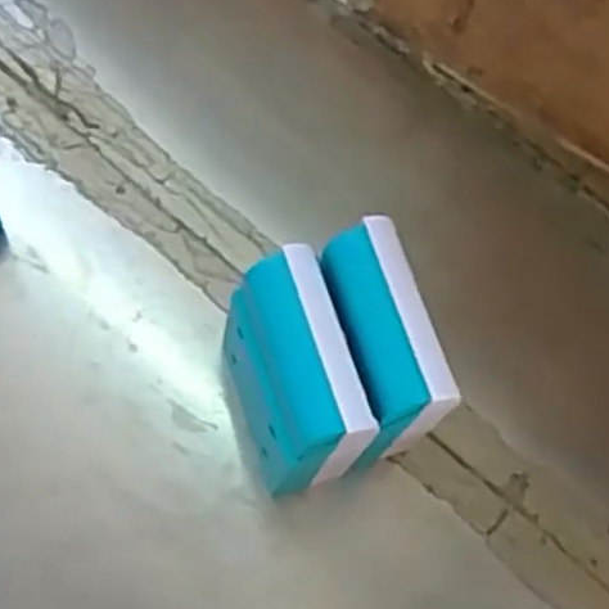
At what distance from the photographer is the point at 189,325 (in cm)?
57.7

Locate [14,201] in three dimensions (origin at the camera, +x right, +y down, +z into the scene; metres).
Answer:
(-0.185, -0.066, 0.595)

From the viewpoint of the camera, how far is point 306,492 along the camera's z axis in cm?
55.0

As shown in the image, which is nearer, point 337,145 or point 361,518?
point 361,518

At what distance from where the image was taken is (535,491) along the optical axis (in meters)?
0.56

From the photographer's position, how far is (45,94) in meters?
0.63

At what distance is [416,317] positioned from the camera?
477 mm

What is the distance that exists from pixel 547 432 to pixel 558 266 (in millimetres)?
109

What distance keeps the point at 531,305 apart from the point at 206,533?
257mm

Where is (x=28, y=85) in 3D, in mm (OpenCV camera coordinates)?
(-184, -145, 628)

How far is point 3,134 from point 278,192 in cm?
18.3

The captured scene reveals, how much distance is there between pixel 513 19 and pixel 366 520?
11.87 inches

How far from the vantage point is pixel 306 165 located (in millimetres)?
629

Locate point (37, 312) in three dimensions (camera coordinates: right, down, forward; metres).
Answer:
(-0.164, 0.005, 0.565)

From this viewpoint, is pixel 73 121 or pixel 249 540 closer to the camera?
pixel 249 540

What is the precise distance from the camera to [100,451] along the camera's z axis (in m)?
0.54

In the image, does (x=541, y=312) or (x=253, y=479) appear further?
(x=541, y=312)

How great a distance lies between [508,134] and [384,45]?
10.4 centimetres

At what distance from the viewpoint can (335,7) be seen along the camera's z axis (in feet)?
2.23

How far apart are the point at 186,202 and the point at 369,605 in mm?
276

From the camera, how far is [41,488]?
519 mm
